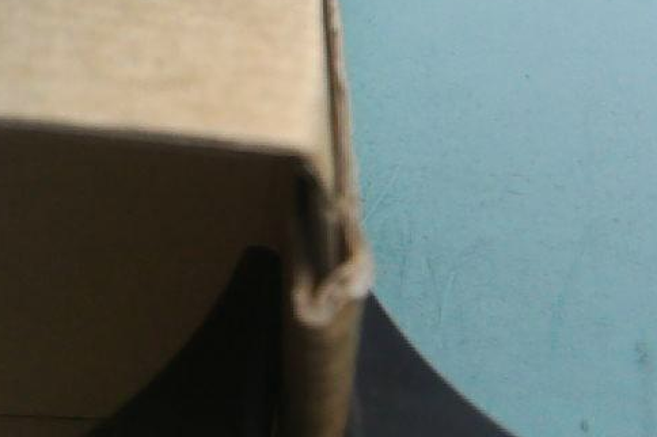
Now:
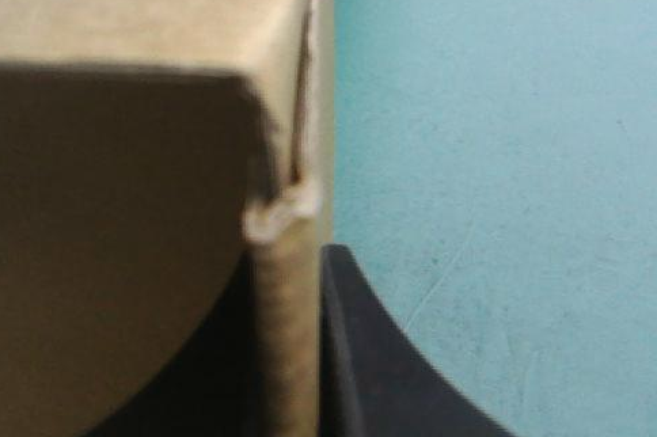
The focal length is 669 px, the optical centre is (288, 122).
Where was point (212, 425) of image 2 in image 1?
on the gripper
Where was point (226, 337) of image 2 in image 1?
on the gripper
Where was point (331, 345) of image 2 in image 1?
on the gripper
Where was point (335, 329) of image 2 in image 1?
on the gripper
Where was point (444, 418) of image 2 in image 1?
on the gripper
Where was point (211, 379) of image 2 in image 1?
on the gripper
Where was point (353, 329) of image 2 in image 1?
on the gripper
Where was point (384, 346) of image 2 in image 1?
on the gripper
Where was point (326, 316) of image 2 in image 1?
on the gripper
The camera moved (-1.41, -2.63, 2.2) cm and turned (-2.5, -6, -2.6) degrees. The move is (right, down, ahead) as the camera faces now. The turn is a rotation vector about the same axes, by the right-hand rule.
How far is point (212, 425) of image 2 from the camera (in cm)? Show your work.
Match in image 1: it moves with the camera, so can't triangulate
Depth ≈ 6.8 cm
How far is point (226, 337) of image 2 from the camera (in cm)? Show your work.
Match in image 1: it moves with the camera, so can't triangulate
Depth ≈ 8.8 cm
